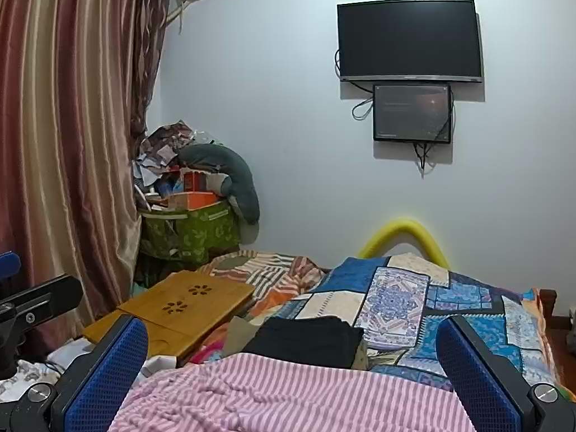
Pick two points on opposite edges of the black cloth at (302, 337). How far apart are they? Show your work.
True size: about 22.3 cm
Edges: (257, 332), (358, 345)
Size in the image = sqrt((358 - 257)^2 + (345 - 332)^2) = 102 px
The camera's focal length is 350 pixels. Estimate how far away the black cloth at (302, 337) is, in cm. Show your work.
Depth = focal length * true size / size in the image = 350 * 22.3 / 102 = 76.5 cm
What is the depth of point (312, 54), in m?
1.737
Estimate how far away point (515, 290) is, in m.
1.546
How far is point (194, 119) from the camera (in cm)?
216.9
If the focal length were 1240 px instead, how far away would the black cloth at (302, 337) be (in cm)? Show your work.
Depth = focal length * true size / size in the image = 1240 * 22.3 / 102 = 271.1 cm
